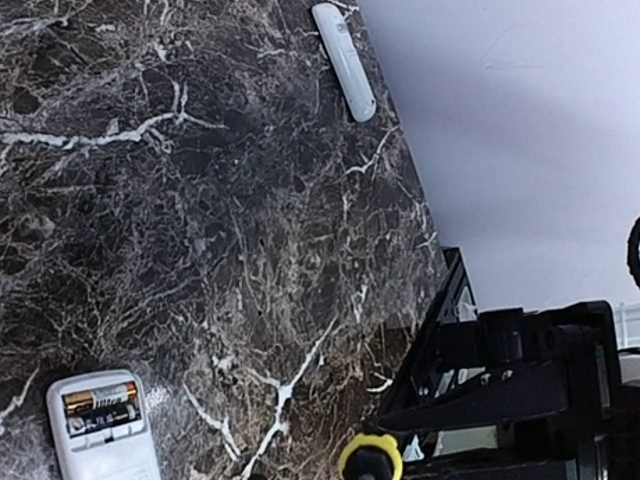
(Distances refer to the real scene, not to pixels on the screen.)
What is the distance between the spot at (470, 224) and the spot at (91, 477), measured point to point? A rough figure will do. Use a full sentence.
The real-world distance between the spot at (470, 224) and the spot at (91, 477) is approximately 67 cm.
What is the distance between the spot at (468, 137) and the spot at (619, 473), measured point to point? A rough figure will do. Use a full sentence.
The real-world distance between the spot at (468, 137) and the spot at (619, 473) is approximately 62 cm.
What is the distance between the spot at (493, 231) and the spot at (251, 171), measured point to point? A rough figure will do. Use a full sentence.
The real-world distance between the spot at (493, 231) and the spot at (251, 171) is approximately 50 cm.
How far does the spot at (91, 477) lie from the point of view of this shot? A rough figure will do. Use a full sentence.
Seen from the camera, the spot at (91, 477) lies at a depth of 20 cm.
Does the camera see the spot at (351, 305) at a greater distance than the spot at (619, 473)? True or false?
true
